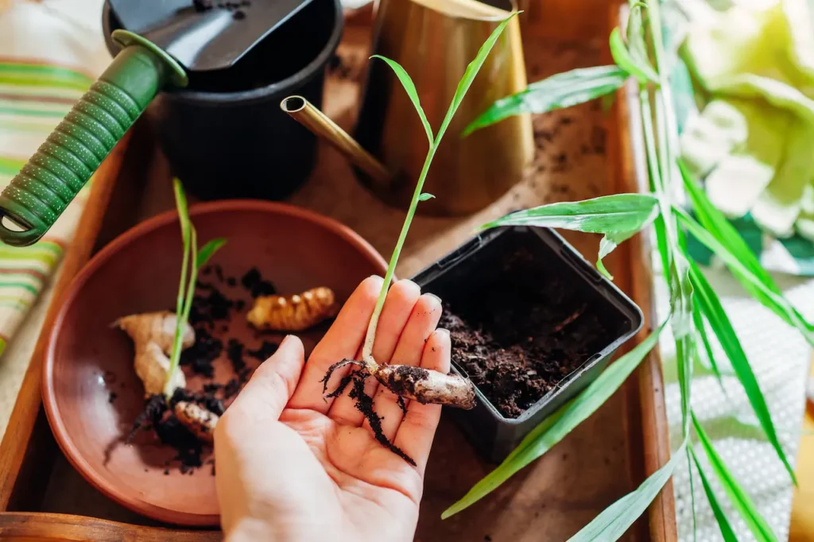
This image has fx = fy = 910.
**Sanity check: how long is the green sprout at (187, 276) really, in mm? Roughly is fine. Just the number.**
117

**Guess the length of the terracotta saucer. Give it in mm. Roughly is fine. Just the number.**
182

**How wide does the hand have to open to take the black plastic pot at (574, 273), in mm? Roughly is fine. Just the number.**
112

**how far is it the black plastic pot at (574, 273) to the green sprout at (187, 276)
Give it in mm. Roughly is fine. Just the number.**
221

**Looking at this photo, what's the depth of the terracotta saucer, in mm? Roughly is fine. Just the number.**
521

**how far apart the ginger root at (411, 382) and the square nursery pot at (525, 327)
Give it in mm. Roughly is fine. Just the number.**
94

**How far does the ginger root at (411, 382) extend at its longest, in mm? Roughly is fine. Just the number.**
68

**For a two-finger grasp, how wide is the square nursery pot at (525, 327), in mm? Roughly is fine. Just the number.**
99

